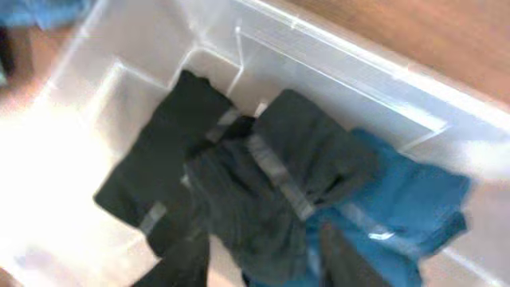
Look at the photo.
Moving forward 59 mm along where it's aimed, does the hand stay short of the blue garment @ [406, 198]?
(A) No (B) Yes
B
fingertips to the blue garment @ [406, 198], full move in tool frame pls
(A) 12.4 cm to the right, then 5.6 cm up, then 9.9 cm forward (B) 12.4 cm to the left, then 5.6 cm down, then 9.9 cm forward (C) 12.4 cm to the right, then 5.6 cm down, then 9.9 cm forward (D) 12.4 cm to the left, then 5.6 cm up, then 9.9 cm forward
C
